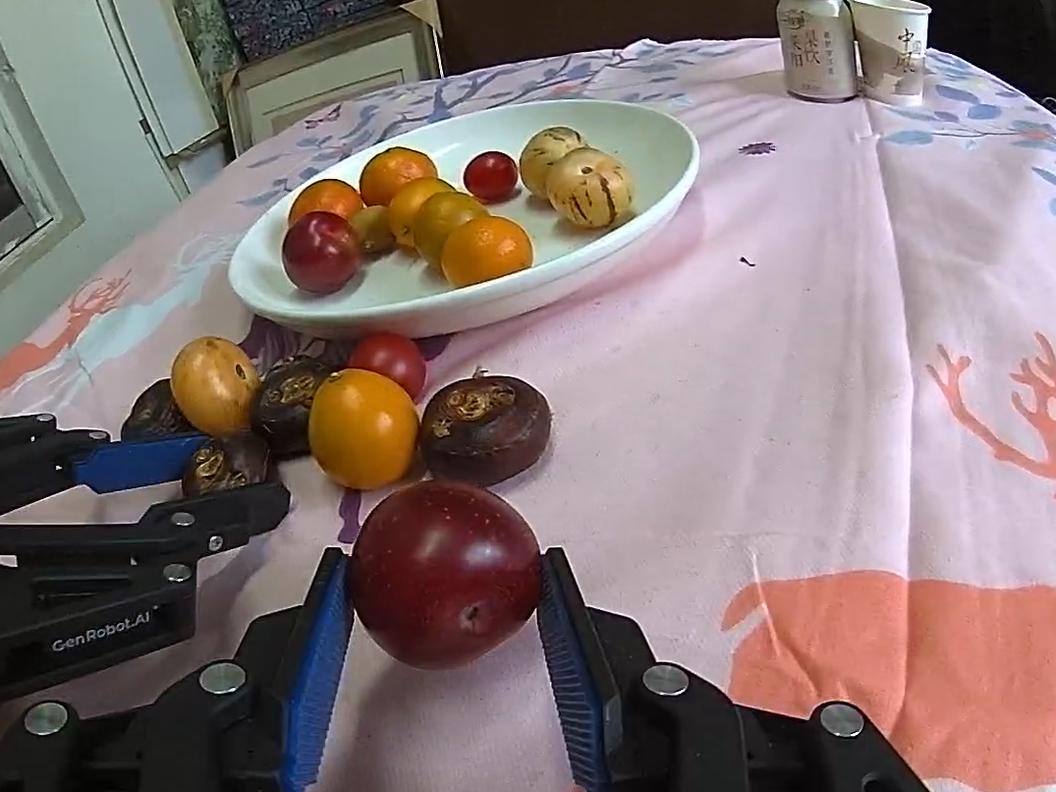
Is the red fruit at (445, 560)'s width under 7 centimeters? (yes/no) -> yes
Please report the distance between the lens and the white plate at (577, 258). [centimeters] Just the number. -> 20.7
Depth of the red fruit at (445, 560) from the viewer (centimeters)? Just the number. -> 10.7
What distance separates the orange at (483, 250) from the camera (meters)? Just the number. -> 0.231
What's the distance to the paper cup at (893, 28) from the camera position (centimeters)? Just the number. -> 28.5
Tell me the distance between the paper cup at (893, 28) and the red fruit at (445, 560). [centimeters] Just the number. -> 48.5
